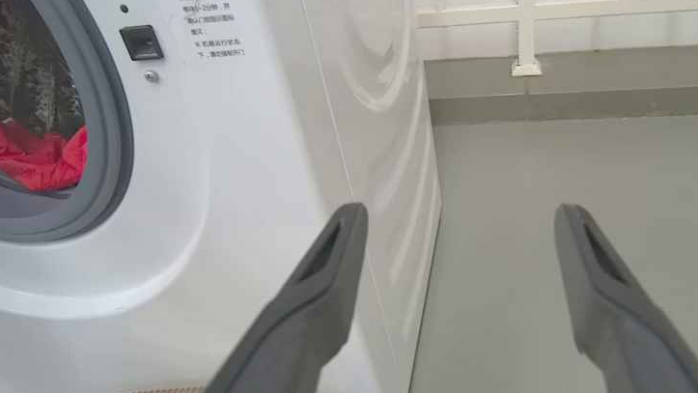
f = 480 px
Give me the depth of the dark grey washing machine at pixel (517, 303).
dark grey washing machine not found
